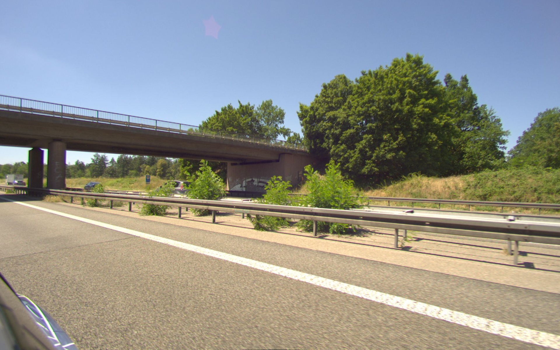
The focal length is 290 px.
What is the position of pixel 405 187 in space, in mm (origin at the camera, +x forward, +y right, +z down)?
(28830, 12890, 1320)

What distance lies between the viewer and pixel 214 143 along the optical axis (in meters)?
32.6

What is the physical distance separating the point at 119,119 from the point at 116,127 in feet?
2.66

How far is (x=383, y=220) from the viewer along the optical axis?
6.04 metres

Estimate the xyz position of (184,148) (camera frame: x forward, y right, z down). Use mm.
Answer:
(31612, -9926, -2688)

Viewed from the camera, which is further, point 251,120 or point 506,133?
point 251,120

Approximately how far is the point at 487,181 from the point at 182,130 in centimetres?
2844

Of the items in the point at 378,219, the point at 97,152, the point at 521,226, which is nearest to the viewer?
the point at 521,226

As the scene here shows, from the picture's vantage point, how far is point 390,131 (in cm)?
3130

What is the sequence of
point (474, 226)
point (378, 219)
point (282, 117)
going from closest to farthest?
point (474, 226) < point (378, 219) < point (282, 117)

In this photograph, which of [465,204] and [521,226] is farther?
[465,204]

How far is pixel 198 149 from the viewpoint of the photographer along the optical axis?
32710mm

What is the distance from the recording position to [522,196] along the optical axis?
853 inches

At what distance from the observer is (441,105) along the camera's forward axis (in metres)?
33.3

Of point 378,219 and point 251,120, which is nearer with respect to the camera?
point 378,219

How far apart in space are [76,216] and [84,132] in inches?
649

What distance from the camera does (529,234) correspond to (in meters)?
4.60

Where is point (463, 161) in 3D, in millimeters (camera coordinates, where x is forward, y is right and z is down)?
(39287, 25370, -1611)

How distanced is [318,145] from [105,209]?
99.6 ft

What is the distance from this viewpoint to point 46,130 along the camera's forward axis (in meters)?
23.4

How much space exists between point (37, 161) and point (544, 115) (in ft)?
285

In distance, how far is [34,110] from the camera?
848 inches

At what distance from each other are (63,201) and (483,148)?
44488 millimetres
